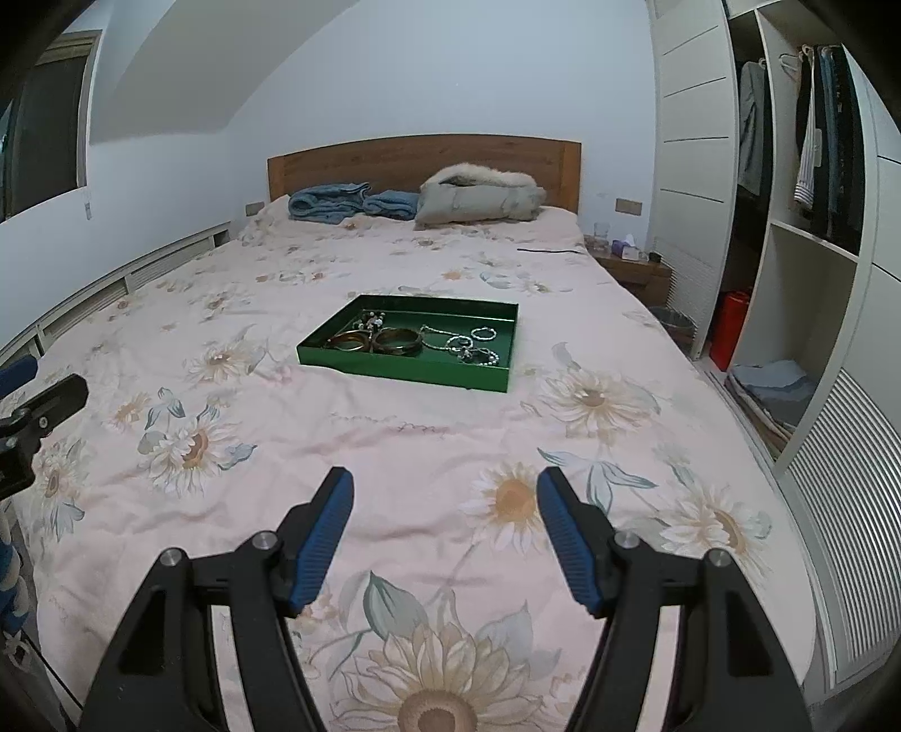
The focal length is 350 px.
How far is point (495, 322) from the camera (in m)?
0.58
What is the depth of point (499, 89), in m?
1.35
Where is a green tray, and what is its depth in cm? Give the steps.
Pixel: (445, 313)
Endpoints: (321, 325), (512, 348)
Size in the image = √((512 − 321)² + (348 − 325)²) = 192 px
Real size ≈ 30.6 cm
Distance = focal length × real size ÷ size in the image = 350 × 30.6 ÷ 192 = 55.8 cm
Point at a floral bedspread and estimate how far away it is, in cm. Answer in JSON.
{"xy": [445, 619], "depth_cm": 19.8}
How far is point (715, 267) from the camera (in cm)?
105.7
